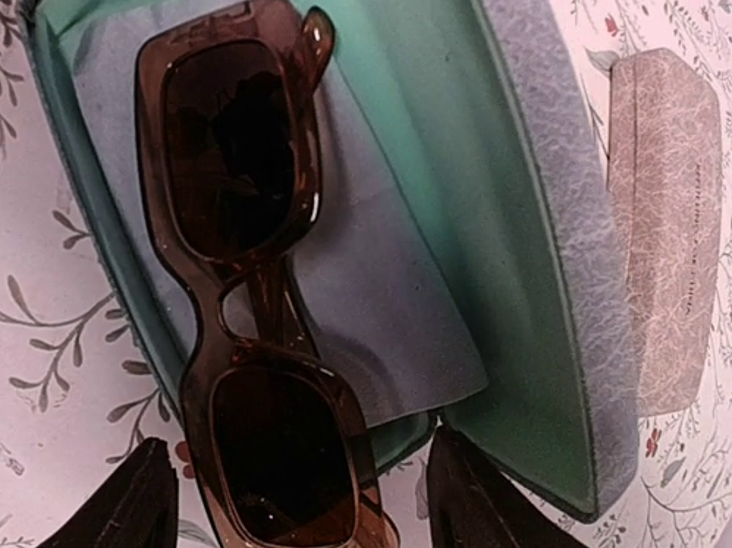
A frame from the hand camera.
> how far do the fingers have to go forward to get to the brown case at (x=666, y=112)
0.103 meters.
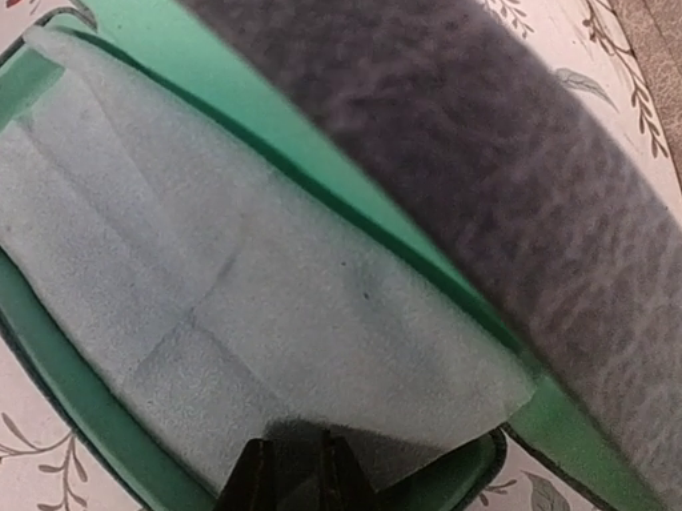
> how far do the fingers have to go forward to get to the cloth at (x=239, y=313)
0.018 meters.
